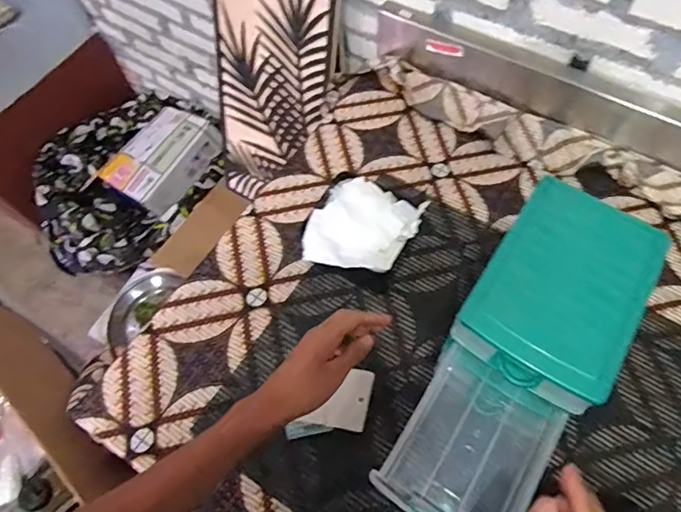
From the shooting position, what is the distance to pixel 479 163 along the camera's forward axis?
77.5cm

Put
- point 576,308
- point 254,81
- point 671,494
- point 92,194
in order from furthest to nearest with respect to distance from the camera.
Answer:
point 92,194, point 254,81, point 671,494, point 576,308

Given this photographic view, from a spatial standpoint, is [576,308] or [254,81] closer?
[576,308]

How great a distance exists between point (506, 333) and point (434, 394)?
103mm

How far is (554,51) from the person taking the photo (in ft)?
2.395

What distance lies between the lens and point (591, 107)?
0.772m

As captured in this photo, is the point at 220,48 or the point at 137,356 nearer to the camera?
the point at 137,356

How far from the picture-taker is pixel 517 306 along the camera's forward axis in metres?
0.439

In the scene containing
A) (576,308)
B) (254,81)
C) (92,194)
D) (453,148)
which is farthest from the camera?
(92,194)

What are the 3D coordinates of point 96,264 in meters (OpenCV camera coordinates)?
(-0.724, 0.020, 1.532)

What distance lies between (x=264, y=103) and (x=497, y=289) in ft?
2.697

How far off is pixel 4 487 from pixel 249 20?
0.916 m

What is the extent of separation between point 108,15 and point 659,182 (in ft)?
5.075

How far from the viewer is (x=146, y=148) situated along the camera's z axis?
4.961 ft

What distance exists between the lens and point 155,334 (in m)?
0.669

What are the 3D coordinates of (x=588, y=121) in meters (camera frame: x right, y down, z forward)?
(0.405, -0.219, 0.781)

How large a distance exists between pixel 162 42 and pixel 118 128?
1.264 feet

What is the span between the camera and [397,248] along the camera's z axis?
0.615 meters

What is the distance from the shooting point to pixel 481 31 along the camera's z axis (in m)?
0.771

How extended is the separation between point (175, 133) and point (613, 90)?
120.6 centimetres

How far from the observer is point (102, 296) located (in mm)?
1679

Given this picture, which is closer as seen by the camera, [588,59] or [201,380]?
[201,380]

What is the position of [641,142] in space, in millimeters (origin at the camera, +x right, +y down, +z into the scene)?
(478, -180, 759)
